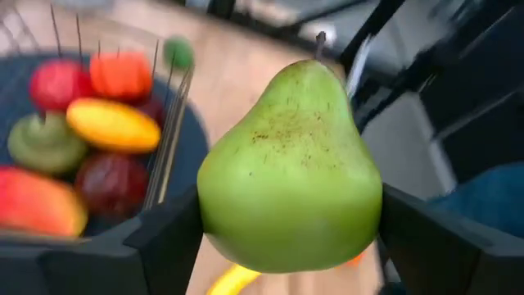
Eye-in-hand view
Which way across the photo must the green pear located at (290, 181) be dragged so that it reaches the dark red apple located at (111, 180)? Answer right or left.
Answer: left
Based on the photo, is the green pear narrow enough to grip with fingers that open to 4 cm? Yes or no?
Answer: no
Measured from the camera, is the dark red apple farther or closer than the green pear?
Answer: farther
